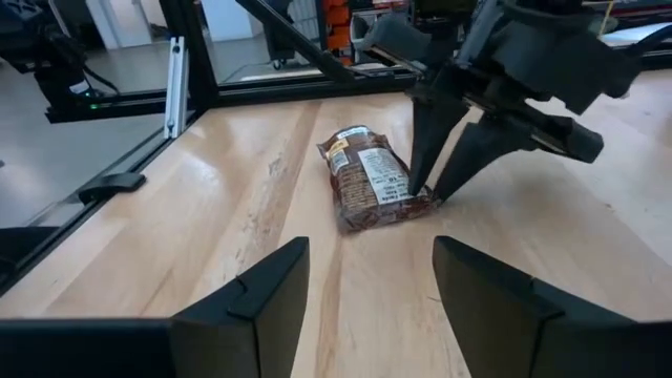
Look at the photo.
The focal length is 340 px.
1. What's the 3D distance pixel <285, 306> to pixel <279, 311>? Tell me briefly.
About 0.4 cm apart.
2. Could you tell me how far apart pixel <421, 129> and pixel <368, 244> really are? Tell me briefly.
Close to 9.2 cm.
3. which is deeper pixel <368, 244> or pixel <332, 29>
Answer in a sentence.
Pixel <332, 29> is more distant.
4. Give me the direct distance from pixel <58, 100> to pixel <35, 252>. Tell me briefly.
About 41.3 cm apart.
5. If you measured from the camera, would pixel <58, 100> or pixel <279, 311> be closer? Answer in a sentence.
Pixel <279, 311> is nearer.
